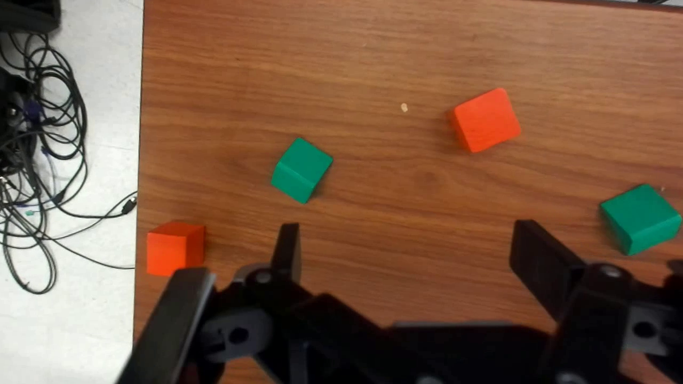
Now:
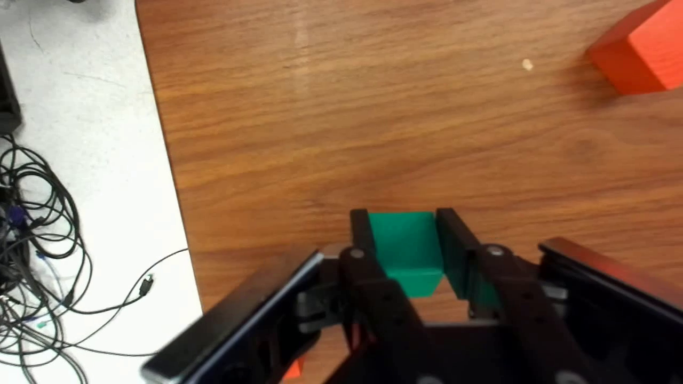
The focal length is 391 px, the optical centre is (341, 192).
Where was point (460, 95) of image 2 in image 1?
[353, 115]
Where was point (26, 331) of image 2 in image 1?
[15, 215]
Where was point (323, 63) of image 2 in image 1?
[264, 64]
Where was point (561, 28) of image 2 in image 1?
[432, 88]
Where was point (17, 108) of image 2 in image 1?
[58, 12]
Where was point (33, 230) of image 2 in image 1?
[44, 127]
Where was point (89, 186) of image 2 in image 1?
[103, 102]
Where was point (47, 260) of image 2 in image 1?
[49, 157]
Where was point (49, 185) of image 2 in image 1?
[68, 91]
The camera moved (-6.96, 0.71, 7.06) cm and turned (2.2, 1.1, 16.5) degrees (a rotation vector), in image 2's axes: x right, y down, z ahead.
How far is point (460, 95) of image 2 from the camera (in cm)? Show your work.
Same point in image 1: (353, 115)
Lens distortion: small
With the camera's turn undone = (353, 115) rotated by (-2.2, -1.1, -16.5) degrees = (325, 131)
Parallax in x = 325 - 460 = -135 px
Pixels from centre = 325 - 341 = -16 px
Depth = (focal length × move right - pixels from centre × move ahead) / parallax = (391 × (-6.96) - (-16) × 7.06) / (-135) = (-2721.36 - (-112.96)) / (-135) = -2608.4 / (-135) = 19.3 cm
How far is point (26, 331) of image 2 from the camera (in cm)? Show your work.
Same point in image 1: (15, 215)
Lens distortion: small
With the camera's turn undone = (15, 215) rotated by (-2.2, -1.1, -16.5) degrees = (22, 325)
Parallax in y = 325 - 331 = -6 px, too small to triangulate
Depth by eye ≈ 111.5 cm
